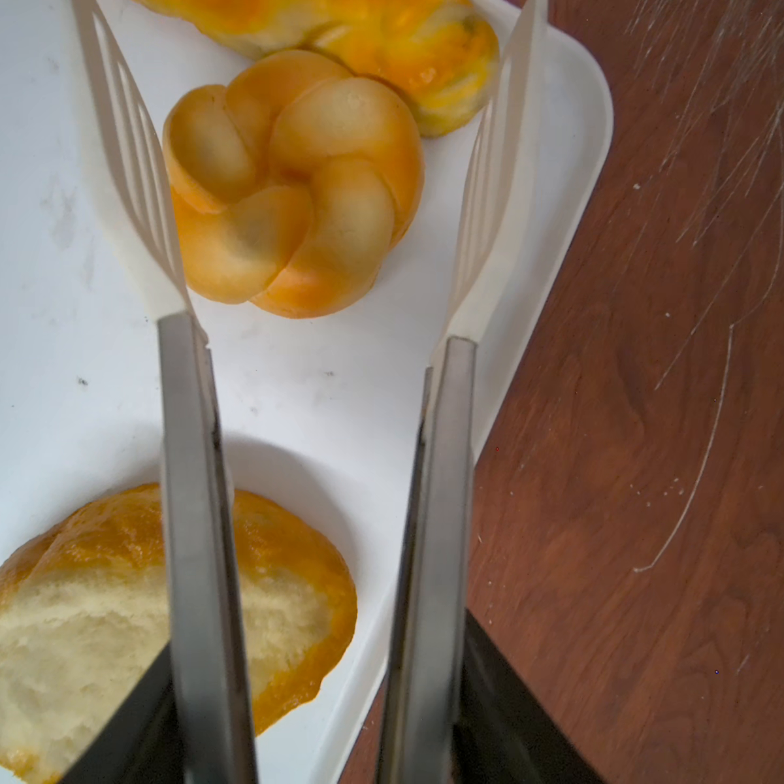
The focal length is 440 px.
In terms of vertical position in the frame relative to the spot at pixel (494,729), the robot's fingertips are further up.
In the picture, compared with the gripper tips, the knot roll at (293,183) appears higher.
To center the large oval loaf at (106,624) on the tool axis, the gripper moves 7.0 cm left and 3.4 cm down.
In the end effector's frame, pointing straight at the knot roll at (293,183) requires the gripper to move up.
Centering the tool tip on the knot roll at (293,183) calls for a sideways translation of 1.5 cm left.
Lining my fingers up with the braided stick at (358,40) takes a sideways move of 0.8 cm right.
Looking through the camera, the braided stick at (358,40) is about 15.3 cm away.
